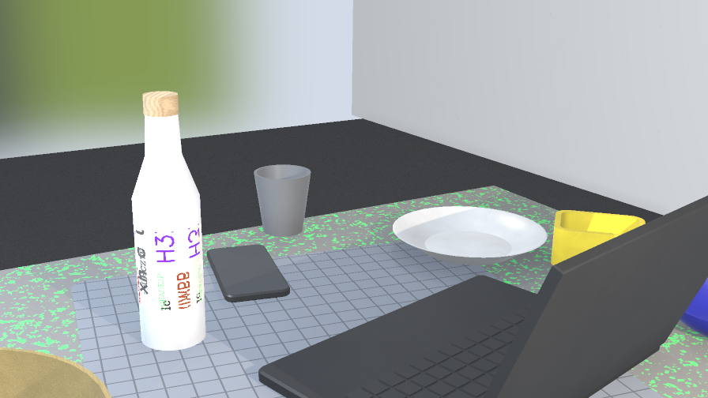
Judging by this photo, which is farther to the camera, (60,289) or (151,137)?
(60,289)

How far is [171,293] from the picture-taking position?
29.70 inches

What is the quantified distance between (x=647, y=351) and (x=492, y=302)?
0.528 feet

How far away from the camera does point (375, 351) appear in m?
0.75

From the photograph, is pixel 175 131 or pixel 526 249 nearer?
pixel 175 131

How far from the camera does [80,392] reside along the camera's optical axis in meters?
0.51

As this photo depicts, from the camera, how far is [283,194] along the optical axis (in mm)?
1040

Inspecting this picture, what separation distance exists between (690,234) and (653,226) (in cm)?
8.2

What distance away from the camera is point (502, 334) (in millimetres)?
782

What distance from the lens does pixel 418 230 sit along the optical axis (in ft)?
3.49

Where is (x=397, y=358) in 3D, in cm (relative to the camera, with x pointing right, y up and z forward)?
(3.8, -14.0, 73.6)

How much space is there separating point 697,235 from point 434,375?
0.24 meters

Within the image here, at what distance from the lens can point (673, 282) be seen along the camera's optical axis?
663mm

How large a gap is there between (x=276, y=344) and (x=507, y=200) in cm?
54.7

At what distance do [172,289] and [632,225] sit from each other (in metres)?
0.56

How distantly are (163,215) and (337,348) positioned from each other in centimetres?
19.3

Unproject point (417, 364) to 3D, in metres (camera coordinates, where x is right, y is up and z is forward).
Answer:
(0.055, -0.142, 0.725)

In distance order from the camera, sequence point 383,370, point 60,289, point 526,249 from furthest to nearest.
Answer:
point 526,249 → point 60,289 → point 383,370

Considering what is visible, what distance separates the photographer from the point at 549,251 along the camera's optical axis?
3.371 ft

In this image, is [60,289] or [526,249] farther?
[526,249]

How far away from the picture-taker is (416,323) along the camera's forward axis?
0.80 m

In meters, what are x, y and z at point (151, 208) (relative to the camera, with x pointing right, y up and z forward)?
(-0.175, -0.008, 0.730)

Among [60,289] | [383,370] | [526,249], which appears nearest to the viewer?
[383,370]
